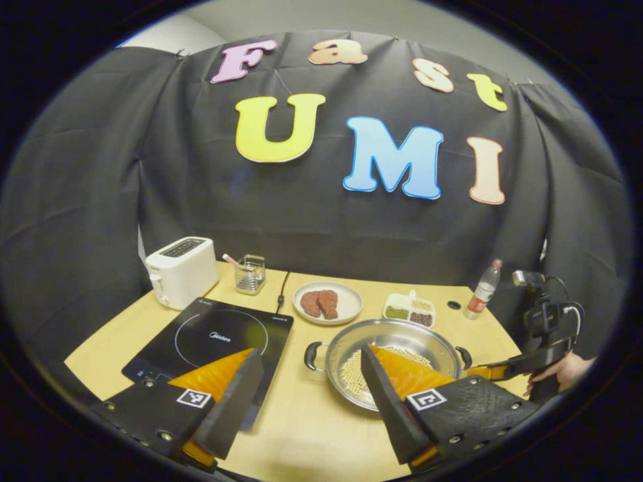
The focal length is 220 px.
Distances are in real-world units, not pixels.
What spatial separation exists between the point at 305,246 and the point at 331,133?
49.1 cm

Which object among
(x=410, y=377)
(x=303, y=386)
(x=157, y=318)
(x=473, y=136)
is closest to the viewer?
(x=410, y=377)

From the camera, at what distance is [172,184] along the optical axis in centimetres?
71.4

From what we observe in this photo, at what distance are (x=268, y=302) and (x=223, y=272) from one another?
0.28 meters

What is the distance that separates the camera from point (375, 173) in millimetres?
719

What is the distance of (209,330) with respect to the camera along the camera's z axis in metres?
0.39

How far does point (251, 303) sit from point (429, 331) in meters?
0.50

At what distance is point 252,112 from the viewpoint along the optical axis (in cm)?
64.2

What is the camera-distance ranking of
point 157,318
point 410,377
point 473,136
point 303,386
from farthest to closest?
1. point 473,136
2. point 157,318
3. point 303,386
4. point 410,377

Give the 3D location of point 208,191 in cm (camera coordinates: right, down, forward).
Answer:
(-44.2, -22.6, 73.9)

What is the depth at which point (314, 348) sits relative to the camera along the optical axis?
0.36 m

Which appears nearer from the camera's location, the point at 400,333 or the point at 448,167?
the point at 400,333

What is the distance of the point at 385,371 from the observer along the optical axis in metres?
0.10

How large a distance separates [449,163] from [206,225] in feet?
3.33

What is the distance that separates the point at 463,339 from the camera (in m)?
0.44

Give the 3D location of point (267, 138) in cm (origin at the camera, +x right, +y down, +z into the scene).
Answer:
(-19.3, -42.5, 68.4)

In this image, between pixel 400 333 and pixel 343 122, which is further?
pixel 343 122

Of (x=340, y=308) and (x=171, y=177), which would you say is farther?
(x=171, y=177)

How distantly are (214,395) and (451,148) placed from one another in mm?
963

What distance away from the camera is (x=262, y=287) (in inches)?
27.31

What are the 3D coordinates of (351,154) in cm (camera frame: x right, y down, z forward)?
(11.1, -34.9, 70.5)

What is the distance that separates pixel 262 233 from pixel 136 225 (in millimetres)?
591

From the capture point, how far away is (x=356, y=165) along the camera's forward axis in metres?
0.71
